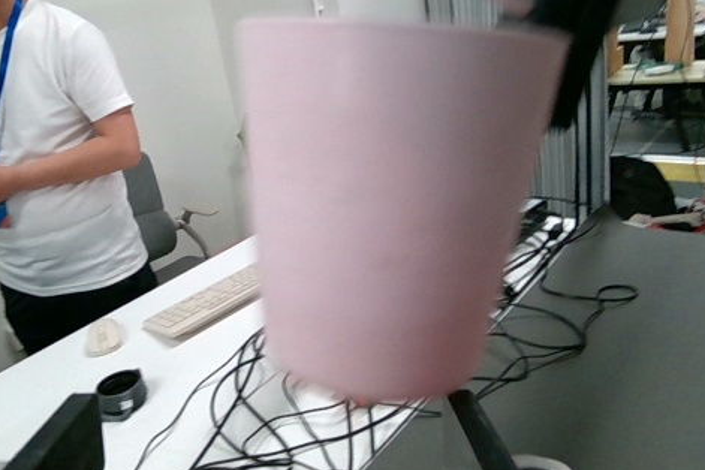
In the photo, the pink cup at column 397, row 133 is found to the right of the gripper.
